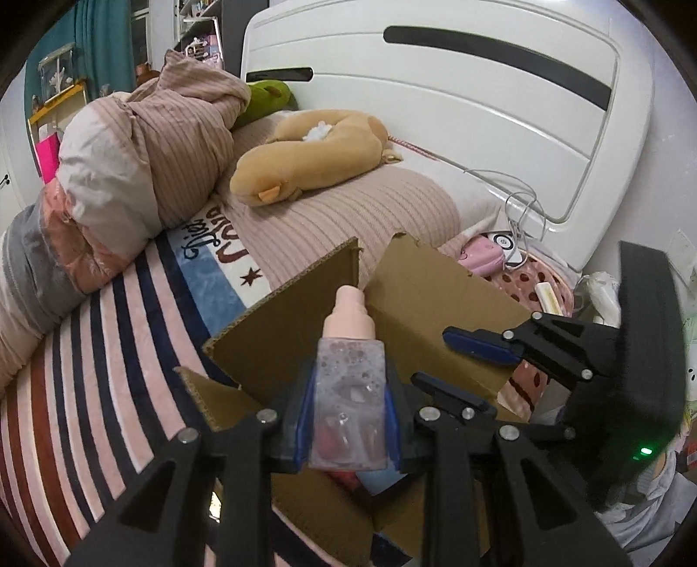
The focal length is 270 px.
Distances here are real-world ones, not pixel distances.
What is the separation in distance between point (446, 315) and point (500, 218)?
1.188ft

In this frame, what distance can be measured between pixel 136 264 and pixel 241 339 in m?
0.486

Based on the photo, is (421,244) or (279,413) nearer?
(279,413)

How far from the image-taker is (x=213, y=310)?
1.222 ft

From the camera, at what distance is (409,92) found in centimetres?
48.5

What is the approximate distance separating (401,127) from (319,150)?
0.291m

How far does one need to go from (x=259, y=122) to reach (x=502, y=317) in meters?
0.734

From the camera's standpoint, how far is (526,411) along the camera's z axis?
279 millimetres

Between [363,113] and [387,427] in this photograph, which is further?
[363,113]

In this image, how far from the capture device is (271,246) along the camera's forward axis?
0.395 metres

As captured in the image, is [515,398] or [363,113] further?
[363,113]

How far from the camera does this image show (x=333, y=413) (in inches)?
3.56

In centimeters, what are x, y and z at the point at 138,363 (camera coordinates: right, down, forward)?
(-31.6, 10.4, 30.3)

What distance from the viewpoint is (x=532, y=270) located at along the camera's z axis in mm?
403

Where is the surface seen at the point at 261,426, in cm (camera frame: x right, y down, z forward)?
(-2.6, 4.0, 7.2)

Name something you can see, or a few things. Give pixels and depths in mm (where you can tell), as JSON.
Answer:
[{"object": "white headboard", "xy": [479, 109], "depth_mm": 397}, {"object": "clear bottle", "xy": [349, 393]}, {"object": "rolled quilt", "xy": [153, 144], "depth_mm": 328}, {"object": "tan plush toy", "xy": [305, 162], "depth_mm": 387}, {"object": "brown cardboard box", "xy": [436, 305], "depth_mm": 205}, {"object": "striped blanket", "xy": [109, 371]}]

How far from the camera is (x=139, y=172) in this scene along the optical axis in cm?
31.9

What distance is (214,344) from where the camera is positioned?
0.143 m
